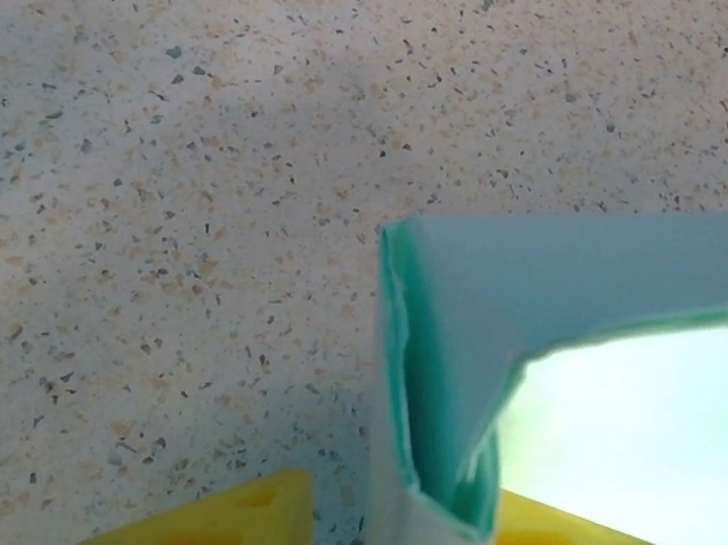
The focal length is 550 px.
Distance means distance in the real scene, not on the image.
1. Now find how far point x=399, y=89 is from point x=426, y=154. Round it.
2 centimeters
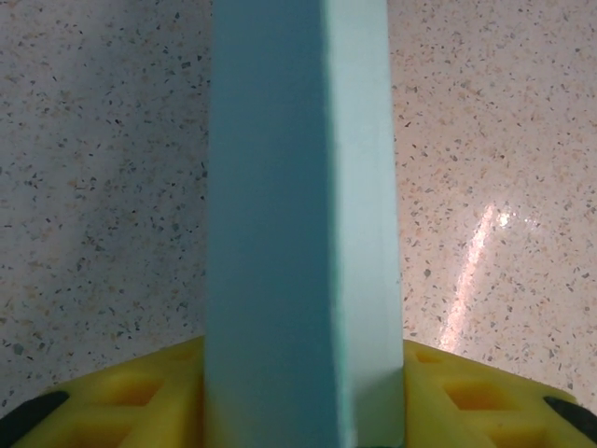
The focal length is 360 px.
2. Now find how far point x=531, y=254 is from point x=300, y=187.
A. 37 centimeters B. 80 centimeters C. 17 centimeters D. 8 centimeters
C. 17 centimeters
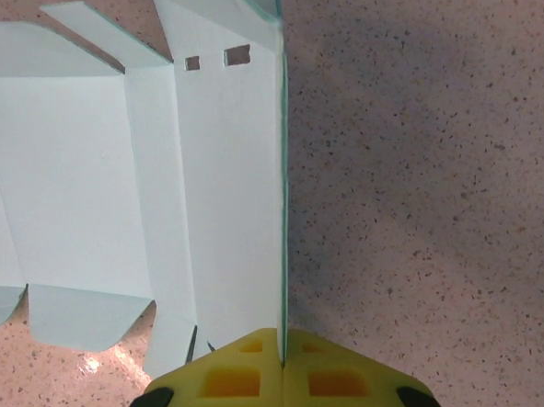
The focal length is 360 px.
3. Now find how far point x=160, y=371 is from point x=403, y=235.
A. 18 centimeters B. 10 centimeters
A. 18 centimeters
